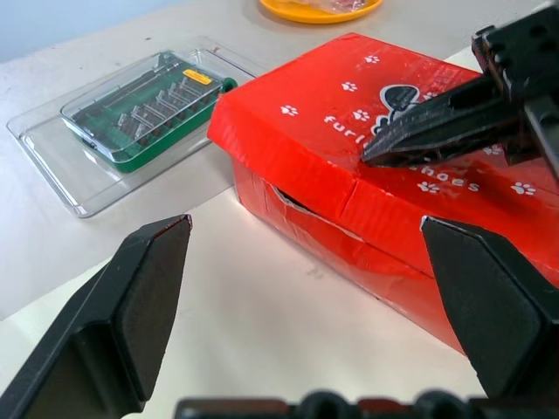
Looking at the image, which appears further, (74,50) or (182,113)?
(74,50)

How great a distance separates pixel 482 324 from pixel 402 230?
10.0 centimetres

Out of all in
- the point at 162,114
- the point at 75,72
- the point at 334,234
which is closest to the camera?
the point at 334,234

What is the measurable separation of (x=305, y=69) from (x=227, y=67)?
19.2cm

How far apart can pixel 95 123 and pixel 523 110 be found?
343 mm

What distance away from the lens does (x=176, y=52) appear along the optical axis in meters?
0.435

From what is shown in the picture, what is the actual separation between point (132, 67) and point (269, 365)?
0.368 m

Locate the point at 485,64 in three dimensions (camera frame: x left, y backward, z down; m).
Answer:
(-0.092, -0.151, -0.065)

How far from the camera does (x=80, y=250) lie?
0.882 feet

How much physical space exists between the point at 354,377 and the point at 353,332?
2.7 centimetres

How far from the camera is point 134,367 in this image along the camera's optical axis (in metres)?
0.065

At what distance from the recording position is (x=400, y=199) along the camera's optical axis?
16.8 cm

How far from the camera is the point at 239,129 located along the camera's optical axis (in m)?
0.224

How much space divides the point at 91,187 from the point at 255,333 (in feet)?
0.656

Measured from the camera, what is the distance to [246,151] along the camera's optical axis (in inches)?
8.86

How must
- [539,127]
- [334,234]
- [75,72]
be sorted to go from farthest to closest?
[75,72] → [334,234] → [539,127]

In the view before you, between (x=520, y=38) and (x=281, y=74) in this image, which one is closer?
(x=520, y=38)

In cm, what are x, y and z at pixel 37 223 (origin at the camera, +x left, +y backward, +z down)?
(20.1, -28.4, 1.1)

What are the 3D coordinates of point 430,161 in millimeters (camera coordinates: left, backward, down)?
(-77, -175, -25)

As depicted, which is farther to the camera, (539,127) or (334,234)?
(334,234)

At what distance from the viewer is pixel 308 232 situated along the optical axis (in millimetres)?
233

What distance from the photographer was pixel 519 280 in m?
0.066

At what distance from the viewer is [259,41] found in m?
0.452
